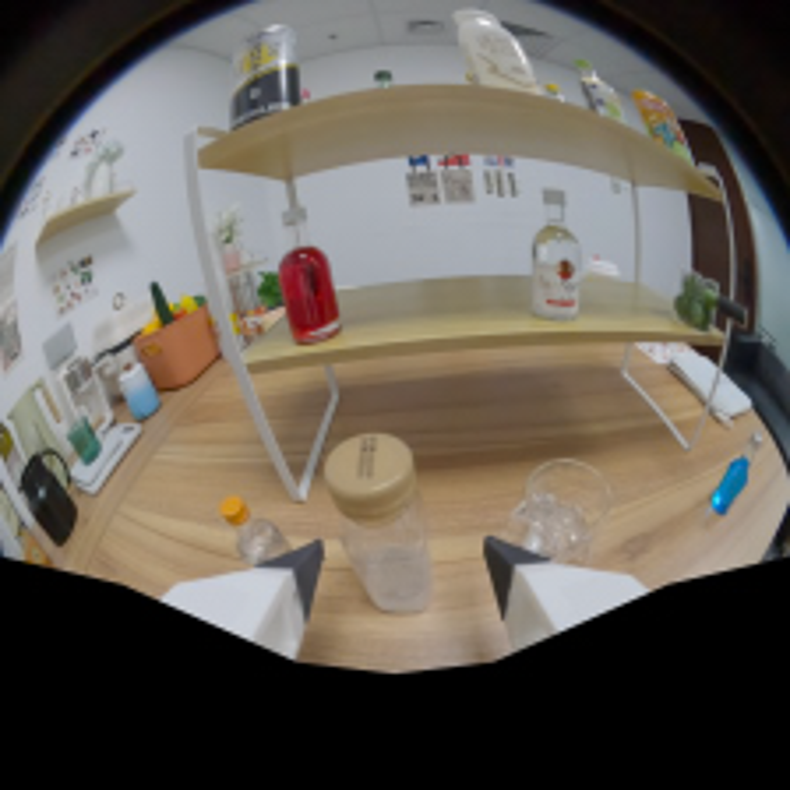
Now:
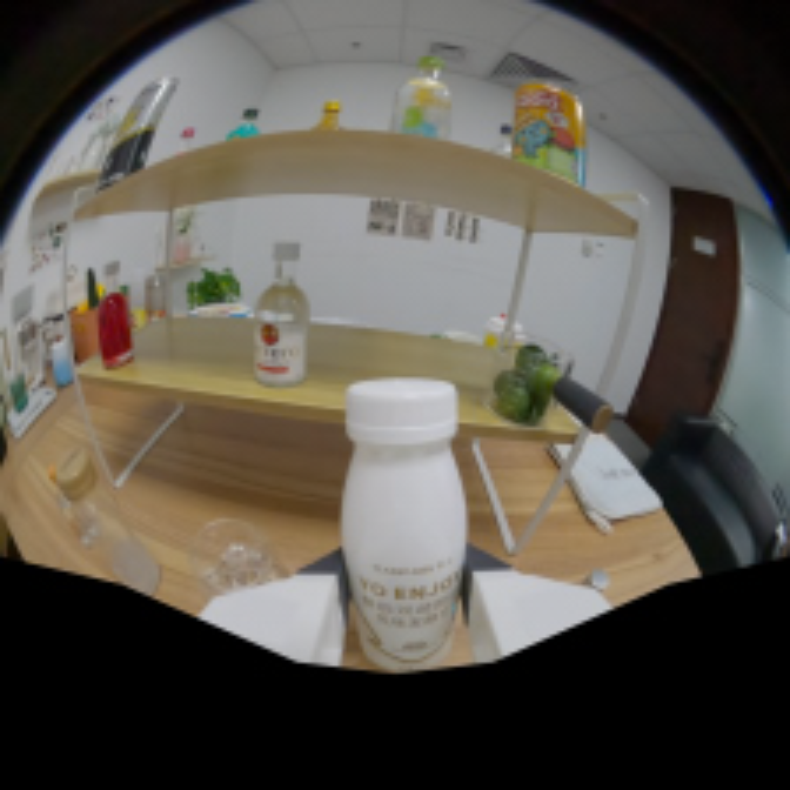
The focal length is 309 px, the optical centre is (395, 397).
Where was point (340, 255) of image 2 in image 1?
[390, 233]
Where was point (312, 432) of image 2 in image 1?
[492, 386]
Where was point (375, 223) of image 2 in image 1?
[417, 195]
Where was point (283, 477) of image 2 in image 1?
[499, 431]
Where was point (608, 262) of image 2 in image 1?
[637, 196]
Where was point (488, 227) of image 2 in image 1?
[524, 179]
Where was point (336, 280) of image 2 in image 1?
[393, 257]
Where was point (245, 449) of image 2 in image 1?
[441, 416]
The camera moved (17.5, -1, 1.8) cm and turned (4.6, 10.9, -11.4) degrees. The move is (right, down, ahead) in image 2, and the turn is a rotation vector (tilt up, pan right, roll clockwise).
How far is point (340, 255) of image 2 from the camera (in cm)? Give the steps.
Match in image 1: (390, 233)
Lens distortion: too large to triangulate
Depth by eye ≈ 179.9 cm
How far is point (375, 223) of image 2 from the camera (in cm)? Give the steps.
Match in image 1: (417, 195)
Lens distortion: too large to triangulate
Depth by eye ≈ 171.0 cm
